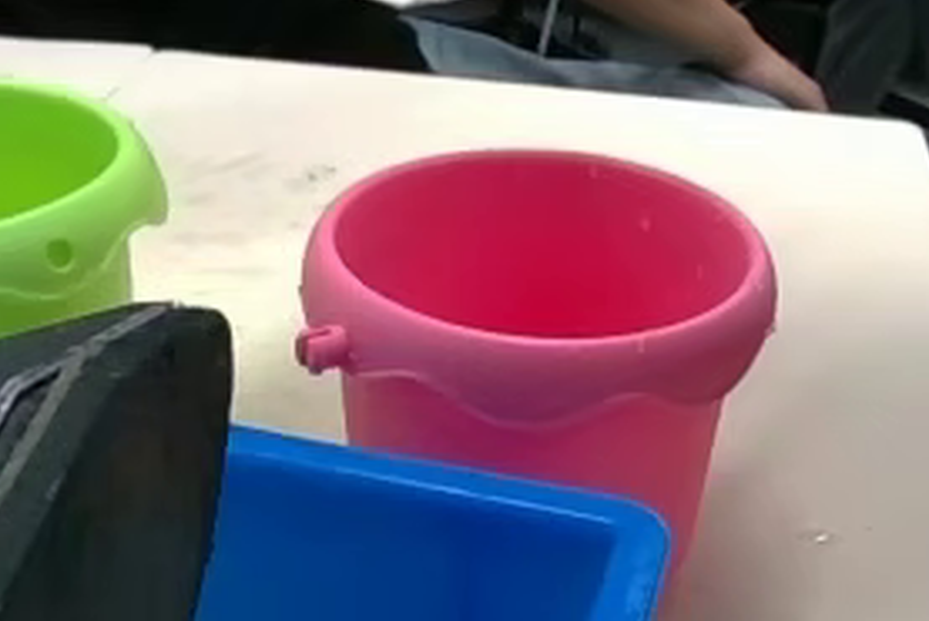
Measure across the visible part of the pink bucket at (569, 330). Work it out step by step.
Real size ~ 10.4 cm
Edge pixels: (314, 238), (730, 388)
Apparent size = sqrt((730 - 314)**2 + (388 - 238)**2) = 442 px
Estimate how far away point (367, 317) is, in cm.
29.0
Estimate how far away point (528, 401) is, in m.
0.283
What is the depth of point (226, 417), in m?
0.096
